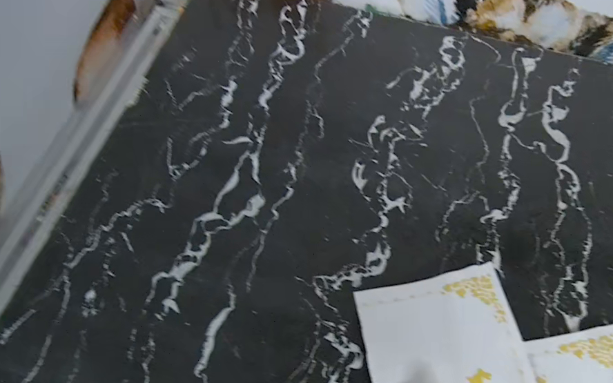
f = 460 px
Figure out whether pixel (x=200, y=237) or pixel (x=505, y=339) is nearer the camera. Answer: Looks like pixel (x=505, y=339).
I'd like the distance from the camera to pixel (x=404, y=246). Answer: Roughly 0.34 m.
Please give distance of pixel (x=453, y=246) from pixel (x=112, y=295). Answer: I get 0.25 m.
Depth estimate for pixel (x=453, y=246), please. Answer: Estimated at 0.34 m.
